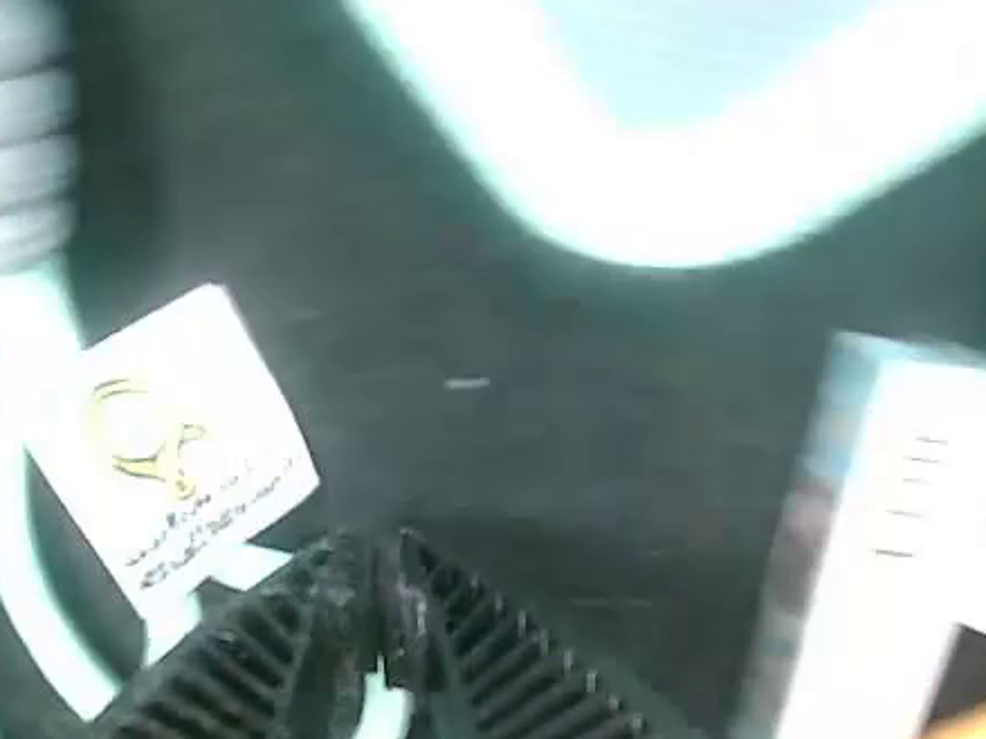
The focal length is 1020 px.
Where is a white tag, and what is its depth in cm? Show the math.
Location: (169, 445)
Opposite edges: (67, 511), (278, 391)
Apparent size = sqrt((278 - 67)^2 + (511 - 391)^2) = 243 px
Actual size ≈ 3.1 cm
Distance = focal length * actual size / apparent size = 1020 * 3.1 / 243 = 13.0 cm
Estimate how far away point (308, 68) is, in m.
0.117
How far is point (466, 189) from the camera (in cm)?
12.3
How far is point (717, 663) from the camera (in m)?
0.146
